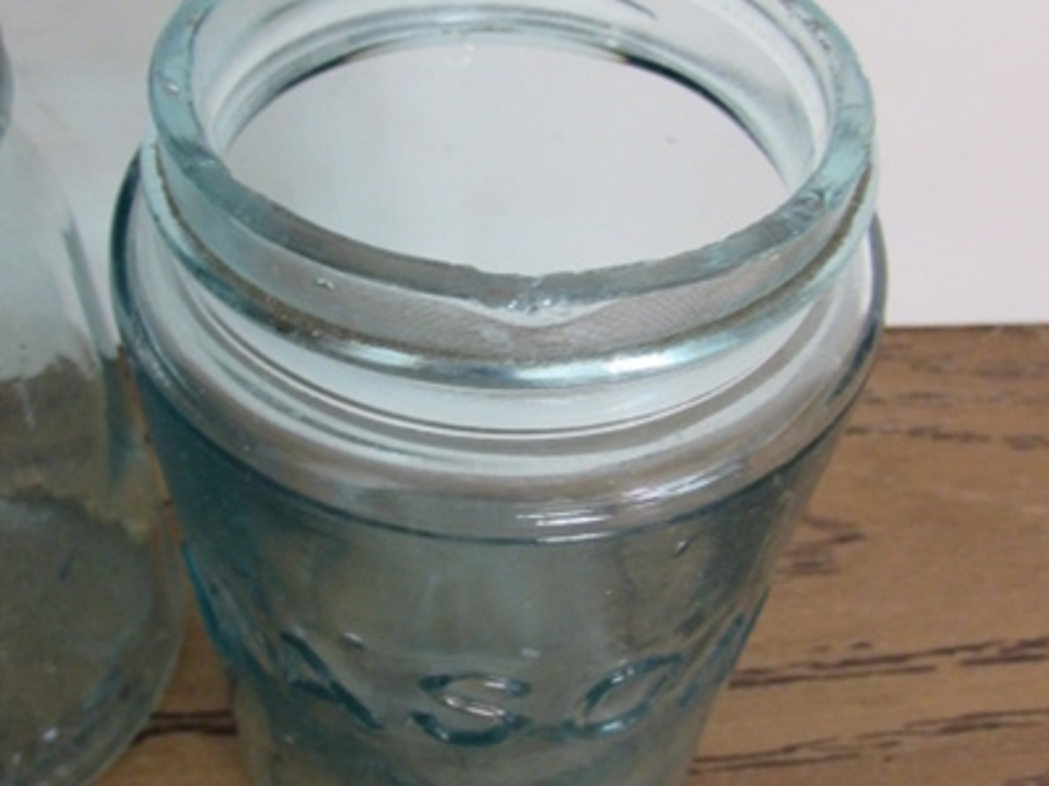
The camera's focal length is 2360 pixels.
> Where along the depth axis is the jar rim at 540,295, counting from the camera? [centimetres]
about 21.3 cm
